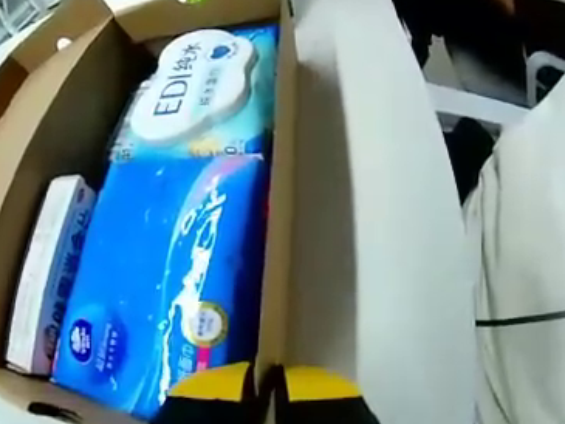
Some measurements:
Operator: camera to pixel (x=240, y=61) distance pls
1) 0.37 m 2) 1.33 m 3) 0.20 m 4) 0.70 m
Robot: 3)
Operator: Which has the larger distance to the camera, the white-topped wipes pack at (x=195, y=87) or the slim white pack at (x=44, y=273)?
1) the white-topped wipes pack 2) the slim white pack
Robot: 1)
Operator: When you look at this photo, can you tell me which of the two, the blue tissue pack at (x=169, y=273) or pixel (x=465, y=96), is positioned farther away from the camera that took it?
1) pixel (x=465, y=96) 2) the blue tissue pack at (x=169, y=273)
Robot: 1)
